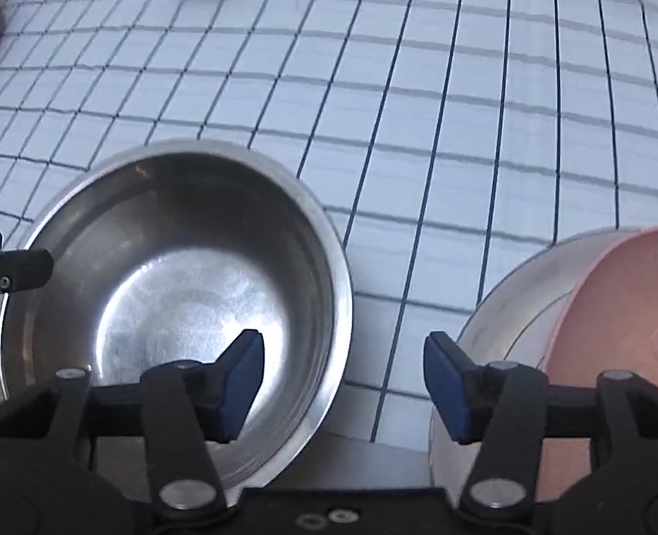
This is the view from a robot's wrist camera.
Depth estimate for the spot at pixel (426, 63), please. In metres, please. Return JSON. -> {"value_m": 0.327}
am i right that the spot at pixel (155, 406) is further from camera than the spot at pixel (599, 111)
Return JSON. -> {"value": false}
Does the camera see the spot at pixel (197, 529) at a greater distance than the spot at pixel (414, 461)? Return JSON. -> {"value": false}
